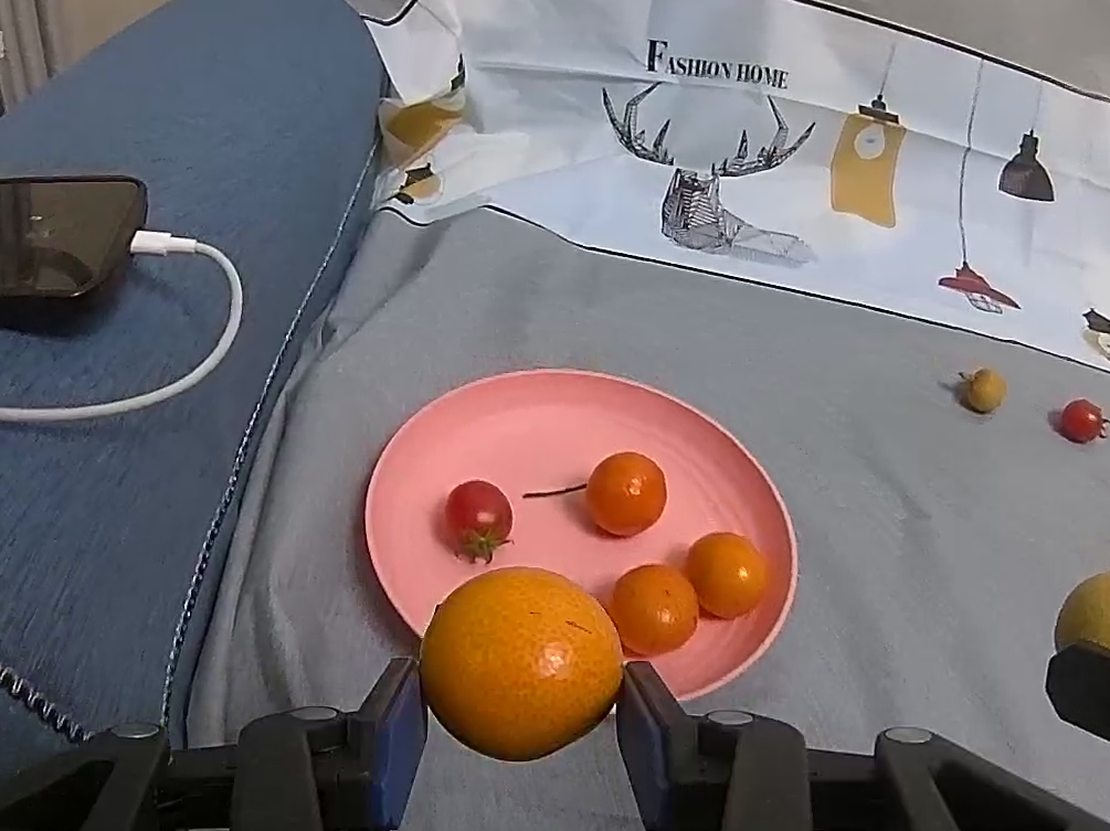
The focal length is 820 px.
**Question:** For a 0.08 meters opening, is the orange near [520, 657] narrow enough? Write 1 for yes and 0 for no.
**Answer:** 1

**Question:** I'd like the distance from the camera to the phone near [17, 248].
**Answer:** Looking through the camera, the phone near [17, 248] is about 0.235 meters away.

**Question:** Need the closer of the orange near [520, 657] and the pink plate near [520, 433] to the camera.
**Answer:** Looking at the orange near [520, 657] and the pink plate near [520, 433], what sits nearer the lens is the orange.

